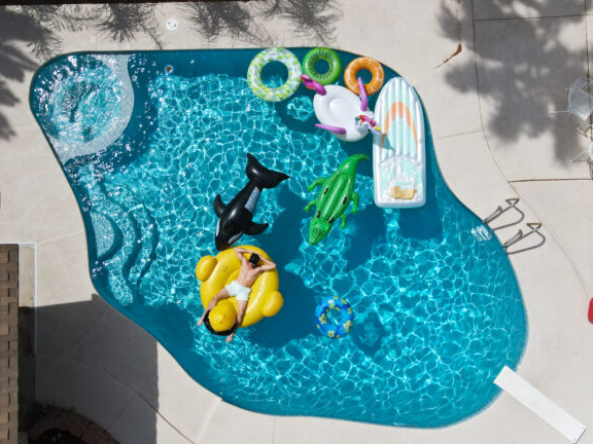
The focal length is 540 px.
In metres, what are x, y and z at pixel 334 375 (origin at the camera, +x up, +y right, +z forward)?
(-2.89, 0.70, 10.07)

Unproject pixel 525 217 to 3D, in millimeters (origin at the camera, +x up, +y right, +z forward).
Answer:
(88, 4303, 10120)

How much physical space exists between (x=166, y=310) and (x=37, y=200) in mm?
3128

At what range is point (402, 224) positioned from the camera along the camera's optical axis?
10133mm

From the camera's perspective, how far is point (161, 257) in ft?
33.1

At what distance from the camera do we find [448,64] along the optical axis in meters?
10.2

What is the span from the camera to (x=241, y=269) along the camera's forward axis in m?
9.08

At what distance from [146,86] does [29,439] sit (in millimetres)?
6687

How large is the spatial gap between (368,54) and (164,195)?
467cm

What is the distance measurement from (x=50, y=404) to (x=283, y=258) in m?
4.97

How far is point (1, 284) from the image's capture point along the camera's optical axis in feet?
24.5

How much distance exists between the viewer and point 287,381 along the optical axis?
1007cm

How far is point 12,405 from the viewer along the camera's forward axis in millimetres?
7431

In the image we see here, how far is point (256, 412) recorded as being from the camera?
9.90 metres

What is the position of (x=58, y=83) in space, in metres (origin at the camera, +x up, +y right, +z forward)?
(2.61, -4.48, 10.06)

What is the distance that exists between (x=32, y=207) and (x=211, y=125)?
3.63 metres

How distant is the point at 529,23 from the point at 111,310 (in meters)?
9.55

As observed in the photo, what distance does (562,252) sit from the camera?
10.1 meters
